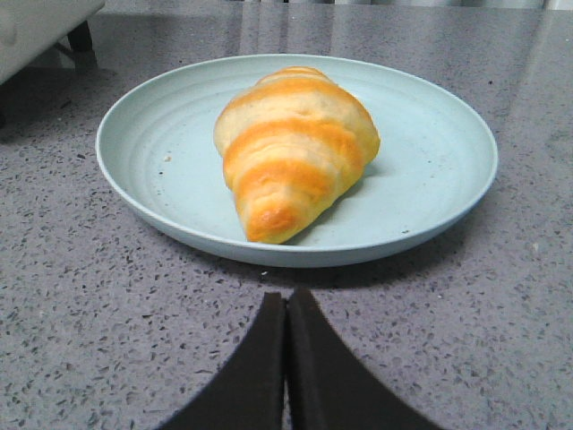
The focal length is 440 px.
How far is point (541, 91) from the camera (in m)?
0.341
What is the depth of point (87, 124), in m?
0.281
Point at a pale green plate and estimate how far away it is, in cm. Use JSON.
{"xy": [135, 152], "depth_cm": 24.1}
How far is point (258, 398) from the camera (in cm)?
6.9
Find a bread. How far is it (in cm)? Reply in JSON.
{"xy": [291, 148], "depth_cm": 19.4}
